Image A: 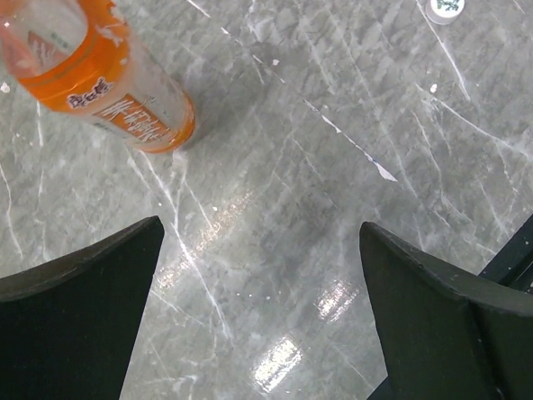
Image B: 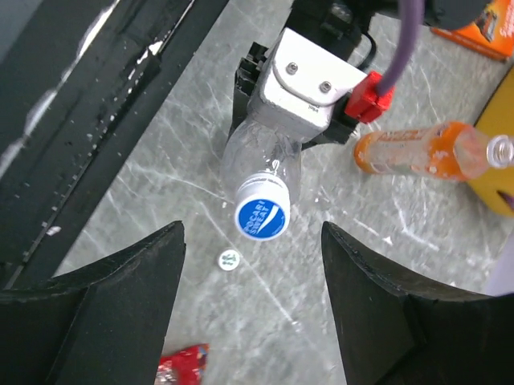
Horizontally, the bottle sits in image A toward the left.
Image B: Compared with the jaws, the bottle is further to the right in the image.
